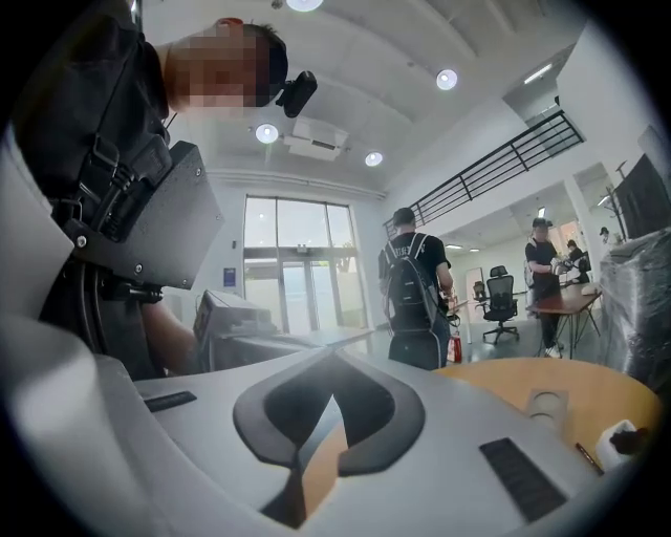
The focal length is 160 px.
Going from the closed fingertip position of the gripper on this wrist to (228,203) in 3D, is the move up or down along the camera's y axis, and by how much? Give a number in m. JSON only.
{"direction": "up", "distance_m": 2.444}

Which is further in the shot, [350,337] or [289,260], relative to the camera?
[289,260]

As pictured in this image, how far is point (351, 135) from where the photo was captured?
540.4cm

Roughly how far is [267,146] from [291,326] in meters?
6.687

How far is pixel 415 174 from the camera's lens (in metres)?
5.939

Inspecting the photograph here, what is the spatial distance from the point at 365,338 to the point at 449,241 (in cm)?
626.0

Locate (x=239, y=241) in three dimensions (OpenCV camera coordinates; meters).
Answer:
(-3.376, -0.878, 5.083)

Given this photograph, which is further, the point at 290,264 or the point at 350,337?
the point at 290,264

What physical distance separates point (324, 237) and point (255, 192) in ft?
11.552

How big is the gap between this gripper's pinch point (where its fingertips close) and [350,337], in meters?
2.264

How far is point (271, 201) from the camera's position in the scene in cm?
620.0

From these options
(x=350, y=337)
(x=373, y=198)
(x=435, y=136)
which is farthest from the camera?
(x=373, y=198)

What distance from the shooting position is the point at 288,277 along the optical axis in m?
5.942

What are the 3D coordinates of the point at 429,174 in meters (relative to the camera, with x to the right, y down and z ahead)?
(3.867, -3.753, 5.346)

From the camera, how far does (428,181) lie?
5.430 meters

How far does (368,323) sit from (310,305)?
274.1cm

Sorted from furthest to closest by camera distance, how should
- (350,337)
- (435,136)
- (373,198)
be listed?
(373,198), (435,136), (350,337)

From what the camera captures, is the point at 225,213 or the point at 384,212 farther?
the point at 384,212

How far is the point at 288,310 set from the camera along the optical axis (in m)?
5.647

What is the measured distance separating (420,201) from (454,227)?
6.151 feet

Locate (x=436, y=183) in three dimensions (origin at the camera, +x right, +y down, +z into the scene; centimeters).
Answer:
(396.8, -324.8, 509.4)

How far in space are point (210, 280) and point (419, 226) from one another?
812.9cm

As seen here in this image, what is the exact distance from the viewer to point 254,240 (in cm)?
559.2

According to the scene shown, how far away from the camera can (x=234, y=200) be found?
527.9 cm

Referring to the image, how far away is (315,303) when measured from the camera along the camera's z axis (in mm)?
6151

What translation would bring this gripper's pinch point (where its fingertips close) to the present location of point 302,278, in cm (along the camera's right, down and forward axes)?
(-126.7, 42.4, 605.5)

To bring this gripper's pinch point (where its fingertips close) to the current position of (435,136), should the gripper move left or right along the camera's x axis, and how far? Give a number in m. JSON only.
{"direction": "right", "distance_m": 4.051}
